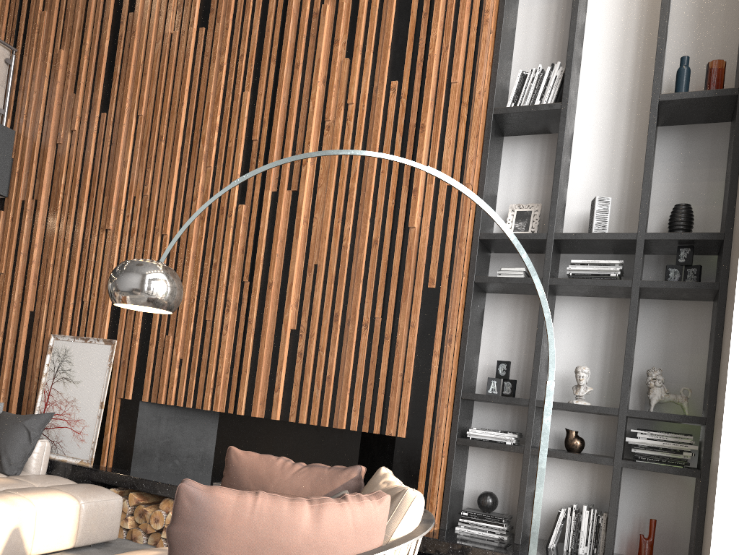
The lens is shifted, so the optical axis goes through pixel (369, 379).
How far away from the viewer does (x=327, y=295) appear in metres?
4.25

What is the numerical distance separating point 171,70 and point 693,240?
4026 mm

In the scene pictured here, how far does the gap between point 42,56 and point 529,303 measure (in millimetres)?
4854

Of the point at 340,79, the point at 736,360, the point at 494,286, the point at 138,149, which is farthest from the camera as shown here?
the point at 138,149

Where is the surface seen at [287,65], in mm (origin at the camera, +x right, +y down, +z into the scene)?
(-592, -2273, 4564)

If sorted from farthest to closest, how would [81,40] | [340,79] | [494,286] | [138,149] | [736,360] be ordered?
[81,40]
[138,149]
[340,79]
[494,286]
[736,360]

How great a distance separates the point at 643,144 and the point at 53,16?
509 centimetres

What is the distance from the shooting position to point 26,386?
5371 millimetres

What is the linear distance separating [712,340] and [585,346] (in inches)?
29.1

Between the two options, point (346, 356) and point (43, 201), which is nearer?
point (346, 356)

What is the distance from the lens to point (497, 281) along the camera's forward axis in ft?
13.0

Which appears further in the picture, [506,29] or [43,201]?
[43,201]

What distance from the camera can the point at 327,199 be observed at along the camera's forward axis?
14.1 feet

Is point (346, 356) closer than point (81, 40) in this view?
Yes

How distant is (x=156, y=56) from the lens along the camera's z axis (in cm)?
506

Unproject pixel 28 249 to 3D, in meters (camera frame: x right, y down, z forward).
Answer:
(-2.98, -1.14, 5.52)

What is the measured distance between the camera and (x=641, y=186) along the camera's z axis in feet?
13.1

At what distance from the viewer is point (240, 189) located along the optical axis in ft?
15.2

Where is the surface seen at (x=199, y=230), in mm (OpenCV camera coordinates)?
(-1277, -1128, 4746)

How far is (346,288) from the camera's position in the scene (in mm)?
4226

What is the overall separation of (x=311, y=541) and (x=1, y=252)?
16.4ft

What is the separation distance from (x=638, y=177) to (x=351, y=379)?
87.9 inches

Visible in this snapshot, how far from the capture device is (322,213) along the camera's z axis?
4.33 m
